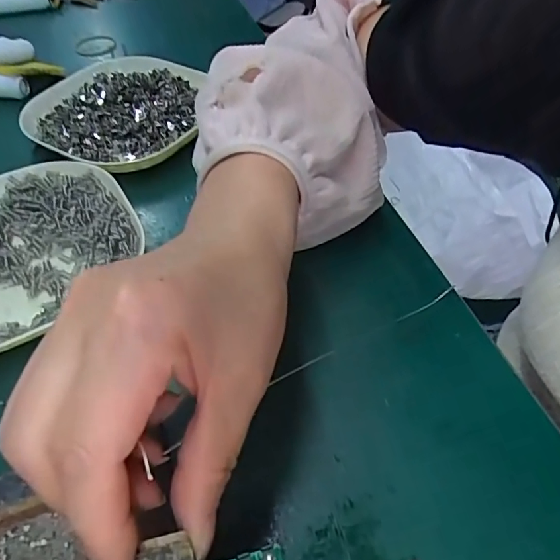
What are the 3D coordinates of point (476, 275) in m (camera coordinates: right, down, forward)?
(0.268, -0.006, 0.640)

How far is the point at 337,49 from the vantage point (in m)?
0.28

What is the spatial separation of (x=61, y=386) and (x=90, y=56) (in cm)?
45.7

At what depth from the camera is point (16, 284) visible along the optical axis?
0.925 ft

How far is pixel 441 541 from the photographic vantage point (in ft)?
0.63

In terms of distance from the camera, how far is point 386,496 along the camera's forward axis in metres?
0.21

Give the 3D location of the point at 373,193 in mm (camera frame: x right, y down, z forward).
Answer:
(55, -51, 277)

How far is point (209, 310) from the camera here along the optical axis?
0.15 metres

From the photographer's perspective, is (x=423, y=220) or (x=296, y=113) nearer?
(x=296, y=113)

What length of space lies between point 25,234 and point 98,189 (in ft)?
0.18

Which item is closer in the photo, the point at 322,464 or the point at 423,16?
the point at 322,464

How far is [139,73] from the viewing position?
42.3 cm

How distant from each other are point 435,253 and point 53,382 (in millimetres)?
584

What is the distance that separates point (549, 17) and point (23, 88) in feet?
1.33

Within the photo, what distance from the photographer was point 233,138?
235 mm

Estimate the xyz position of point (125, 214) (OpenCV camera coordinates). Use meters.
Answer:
(-0.098, -0.041, 0.298)

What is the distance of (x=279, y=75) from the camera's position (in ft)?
0.81

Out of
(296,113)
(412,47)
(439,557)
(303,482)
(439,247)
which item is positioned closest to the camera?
(439,557)

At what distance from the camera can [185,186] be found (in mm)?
341

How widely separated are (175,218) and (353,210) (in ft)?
0.41

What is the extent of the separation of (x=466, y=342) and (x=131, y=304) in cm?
18.9

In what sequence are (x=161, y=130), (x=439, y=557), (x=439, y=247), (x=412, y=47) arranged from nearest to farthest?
(x=439, y=557), (x=412, y=47), (x=161, y=130), (x=439, y=247)

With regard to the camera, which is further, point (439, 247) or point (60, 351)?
point (439, 247)
